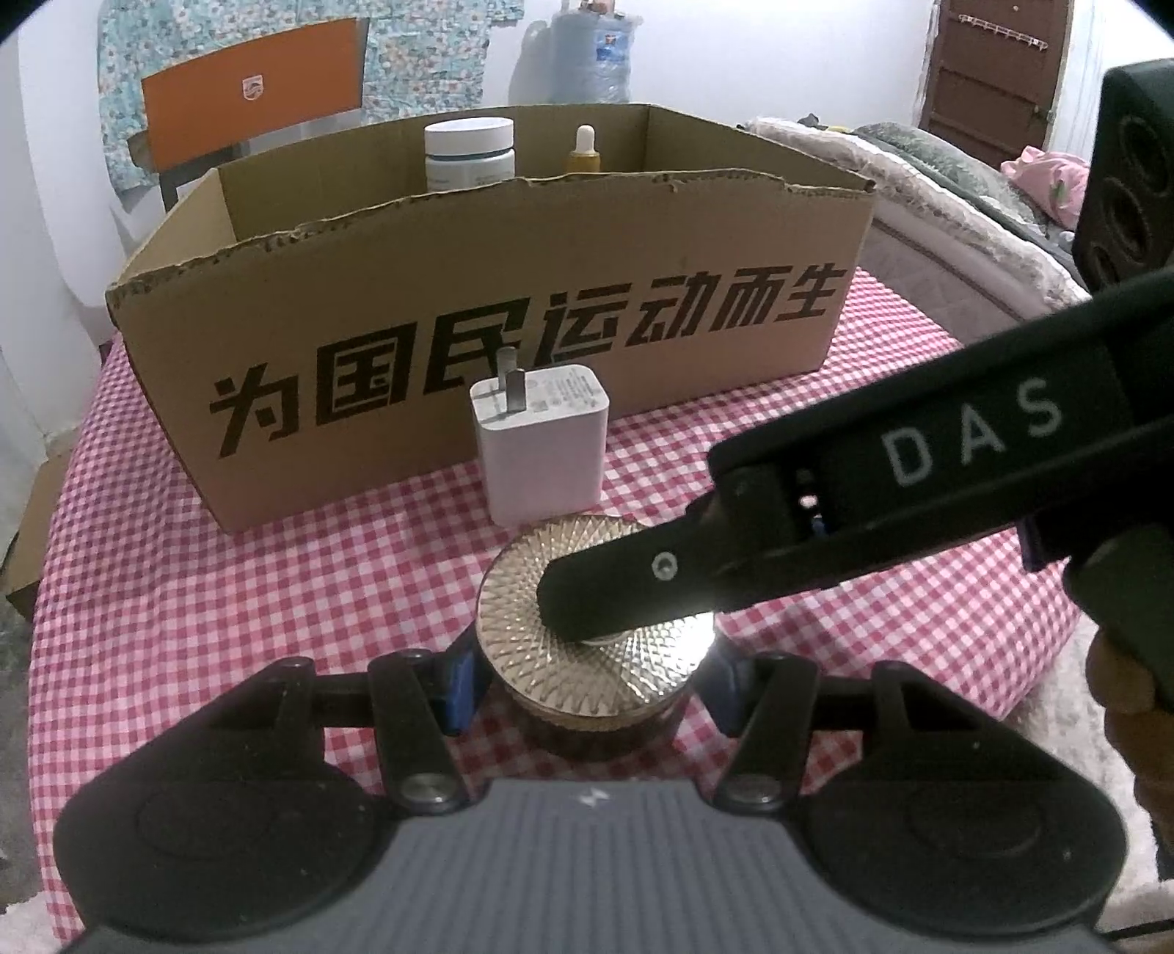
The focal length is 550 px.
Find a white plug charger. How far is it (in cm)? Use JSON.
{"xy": [540, 448], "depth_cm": 17.9}
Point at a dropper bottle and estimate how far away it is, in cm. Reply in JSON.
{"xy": [585, 151], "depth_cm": 29.9}
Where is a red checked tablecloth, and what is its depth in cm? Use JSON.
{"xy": [221, 558], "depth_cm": 18.4}
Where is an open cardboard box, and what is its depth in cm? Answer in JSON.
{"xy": [514, 323], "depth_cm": 18.4}
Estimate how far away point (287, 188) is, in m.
0.269
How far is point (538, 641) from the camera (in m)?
0.121
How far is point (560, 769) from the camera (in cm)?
14.3
